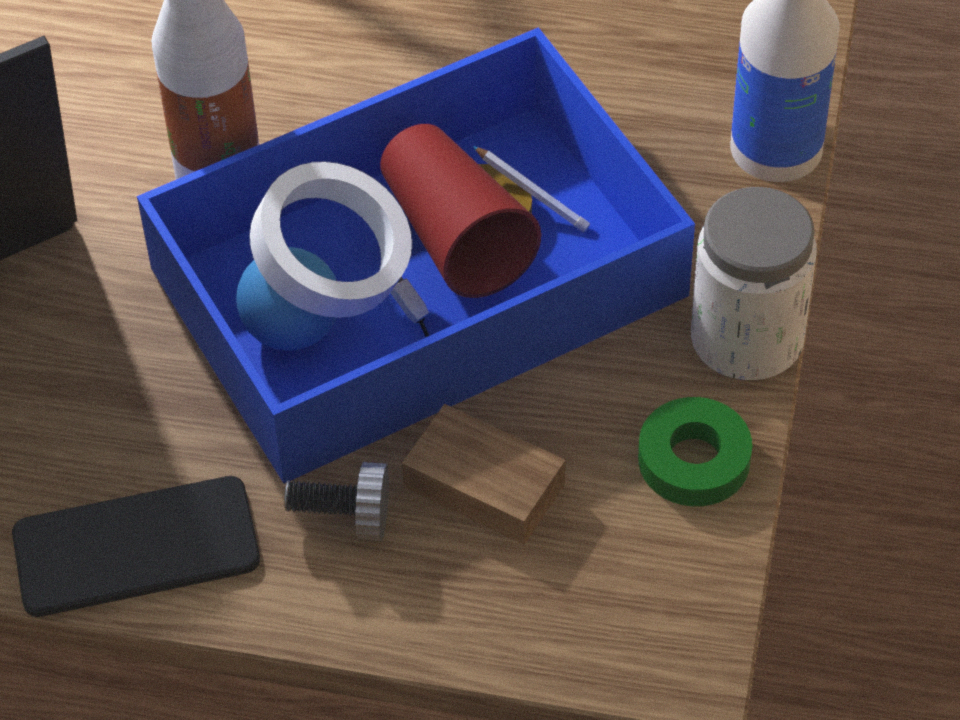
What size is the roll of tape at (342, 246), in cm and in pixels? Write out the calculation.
True span ≈ 9.9 cm
Opposite edges: (263, 199), (398, 280)
Apparent span = √((398 - 263)² + (280 - 199)²) = 157 px
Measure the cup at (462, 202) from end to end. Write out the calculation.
True span ≈ 12.4 cm
Opposite edges: (417, 125), (510, 284)
Apparent span = √((510 - 417)² + (284 - 125)²) = 184 px
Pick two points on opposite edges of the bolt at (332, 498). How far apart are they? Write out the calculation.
True span ≈ 6.4 cm
Opposite edges: (285, 495), (387, 502)
Apparent span = √((387 - 285)² + (502 - 495)²) = 102 px
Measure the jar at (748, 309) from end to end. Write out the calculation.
True span ≈ 12.8 cm
Opposite edges: (739, 378), (765, 188)
Apparent span = √((765 - 739)² + (378 - 188)²) = 192 px
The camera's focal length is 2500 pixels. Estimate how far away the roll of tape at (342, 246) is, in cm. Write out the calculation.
Distance from the camera = focal length · true span / apparent span = 2500 · 9.9 / 157 = 157.6 cm
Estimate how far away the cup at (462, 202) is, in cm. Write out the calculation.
Distance from the camera = focal length · true span / apparent span = 2500 · 12.4 / 184 = 168.5 cm
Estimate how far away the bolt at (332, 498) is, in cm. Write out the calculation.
Distance from the camera = focal length · true span / apparent span = 2500 · 6.4 / 102 = 156.9 cm
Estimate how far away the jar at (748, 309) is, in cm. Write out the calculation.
Distance from the camera = focal length · true span / apparent span = 2500 · 12.8 / 192 = 166.7 cm
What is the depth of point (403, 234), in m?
1.605
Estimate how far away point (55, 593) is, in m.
1.521
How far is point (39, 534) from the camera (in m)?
1.546
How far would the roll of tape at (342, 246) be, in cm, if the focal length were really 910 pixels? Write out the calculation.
Distance from the camera = focal length · true span / apparent span = 910 · 9.9 / 157 = 57.4 cm
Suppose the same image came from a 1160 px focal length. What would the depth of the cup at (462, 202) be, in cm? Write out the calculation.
Distance from the camera = focal length · true span / apparent span = 1160 · 12.4 / 184 = 78.2 cm
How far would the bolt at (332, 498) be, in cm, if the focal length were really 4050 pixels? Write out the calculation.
Distance from the camera = focal length · true span / apparent span = 4050 · 6.4 / 102 = 254.1 cm
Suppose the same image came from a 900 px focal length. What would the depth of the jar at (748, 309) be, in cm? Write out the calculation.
Distance from the camera = focal length · true span / apparent span = 900 · 12.8 / 192 = 60.0 cm
